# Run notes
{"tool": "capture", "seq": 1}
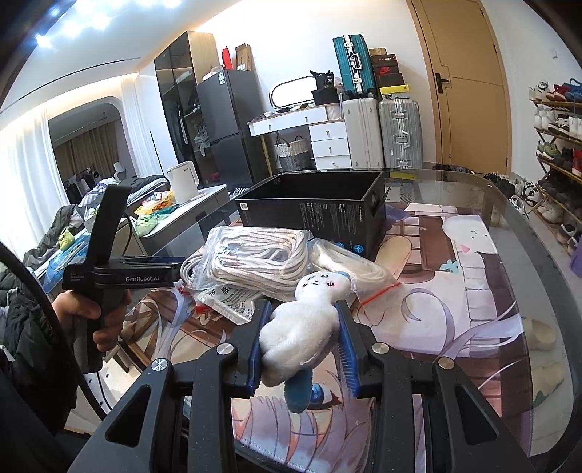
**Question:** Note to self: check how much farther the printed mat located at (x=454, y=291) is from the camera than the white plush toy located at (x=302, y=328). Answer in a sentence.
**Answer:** The printed mat located at (x=454, y=291) sits 8.4 centimetres further back.

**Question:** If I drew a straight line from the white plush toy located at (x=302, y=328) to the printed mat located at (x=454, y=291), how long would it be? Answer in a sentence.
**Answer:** It's about 17.0 centimetres.

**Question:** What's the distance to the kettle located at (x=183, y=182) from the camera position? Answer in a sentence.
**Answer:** It's roughly 107.2 centimetres from the lens.

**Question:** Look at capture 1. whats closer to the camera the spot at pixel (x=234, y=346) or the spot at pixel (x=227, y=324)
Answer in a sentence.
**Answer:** That would be the spot at pixel (x=234, y=346).

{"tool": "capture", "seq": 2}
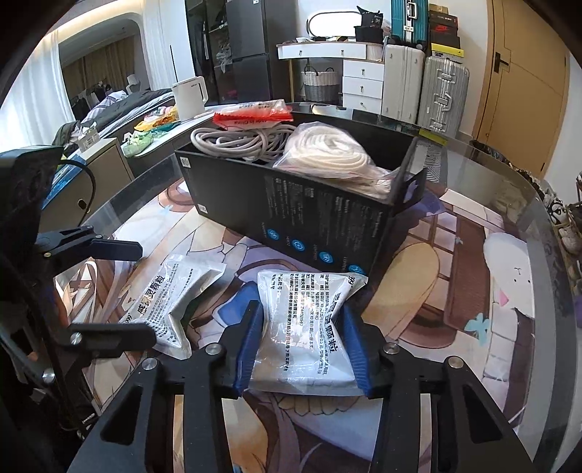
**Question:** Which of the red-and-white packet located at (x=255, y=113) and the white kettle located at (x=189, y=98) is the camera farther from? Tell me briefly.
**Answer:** Farther: the white kettle

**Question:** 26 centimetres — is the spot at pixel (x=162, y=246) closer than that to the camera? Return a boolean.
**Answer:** True

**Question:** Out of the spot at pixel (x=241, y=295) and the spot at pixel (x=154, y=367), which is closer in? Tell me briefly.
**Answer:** Looks like the spot at pixel (x=154, y=367).

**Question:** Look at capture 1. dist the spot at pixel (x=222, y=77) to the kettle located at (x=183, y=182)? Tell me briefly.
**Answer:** About 158.8 centimetres, straight-line.

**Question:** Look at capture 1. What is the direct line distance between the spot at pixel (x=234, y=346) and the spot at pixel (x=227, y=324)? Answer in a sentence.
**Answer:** They're about 13.8 centimetres apart.

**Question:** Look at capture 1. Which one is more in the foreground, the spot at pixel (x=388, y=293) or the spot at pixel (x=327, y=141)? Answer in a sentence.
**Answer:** The spot at pixel (x=388, y=293) is closer to the camera.

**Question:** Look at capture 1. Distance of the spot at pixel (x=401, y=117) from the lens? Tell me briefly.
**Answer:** Looks like 143.0 centimetres.

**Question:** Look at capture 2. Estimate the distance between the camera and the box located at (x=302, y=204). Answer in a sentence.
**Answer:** It's about 12.3 centimetres away.

